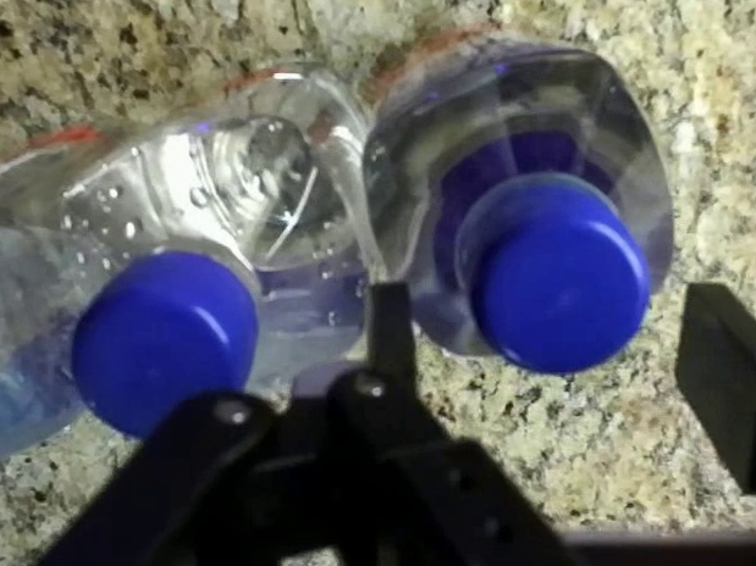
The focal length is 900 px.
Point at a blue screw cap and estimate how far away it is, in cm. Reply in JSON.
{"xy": [171, 325], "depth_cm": 14.8}
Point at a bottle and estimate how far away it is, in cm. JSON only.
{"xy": [486, 233], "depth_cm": 14.9}
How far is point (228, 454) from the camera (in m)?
0.109
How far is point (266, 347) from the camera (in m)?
0.184
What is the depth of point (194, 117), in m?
0.194
